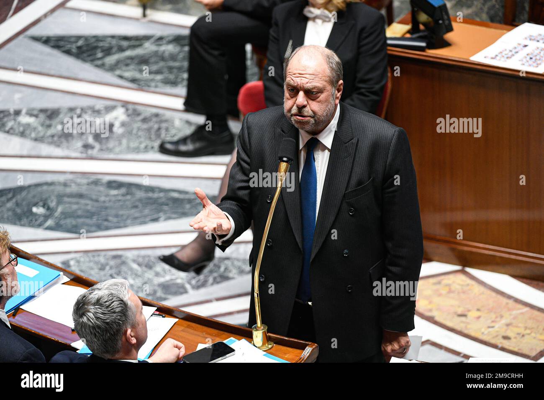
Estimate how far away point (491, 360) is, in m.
4.215
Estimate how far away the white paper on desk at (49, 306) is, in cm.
557.4
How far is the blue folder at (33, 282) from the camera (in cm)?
571.1
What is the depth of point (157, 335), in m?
5.215
